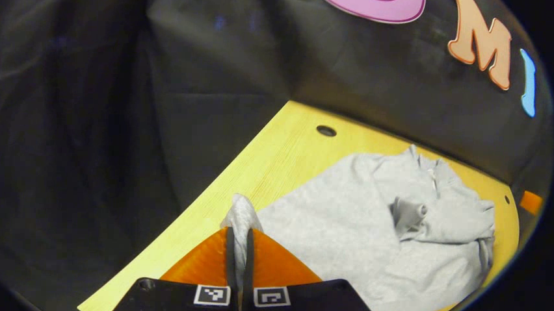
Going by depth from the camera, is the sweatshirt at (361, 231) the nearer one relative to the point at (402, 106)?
yep
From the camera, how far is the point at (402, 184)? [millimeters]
364
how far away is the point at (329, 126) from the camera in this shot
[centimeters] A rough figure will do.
55
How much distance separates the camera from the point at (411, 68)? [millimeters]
422
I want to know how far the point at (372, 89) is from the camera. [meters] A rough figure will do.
0.51
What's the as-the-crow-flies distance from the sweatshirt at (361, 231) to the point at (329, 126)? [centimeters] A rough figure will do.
35
